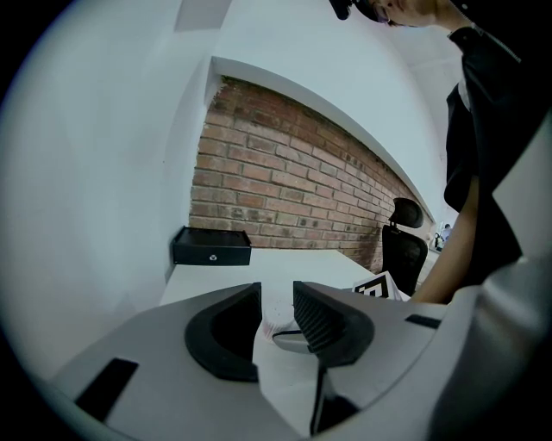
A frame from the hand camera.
more distant of the spot at pixel (275, 251) / the black box seen at (212, 246) ... The spot at pixel (275, 251)
3D distance between the spot at pixel (234, 139) and the black box seen at (212, 246) ... 39.9 centimeters
depth to the spot at pixel (336, 282) ... 43.7 centimeters
the spot at pixel (254, 257) depth ... 50.4 centimeters
the spot at pixel (365, 277) z distance from camera ... 48.9 centimeters
the spot at pixel (275, 251) ↔ the spot at pixel (365, 277) distance ... 42.9 centimeters
dist the spot at pixel (283, 114) to the spot at pixel (254, 257) ... 62.2 centimeters
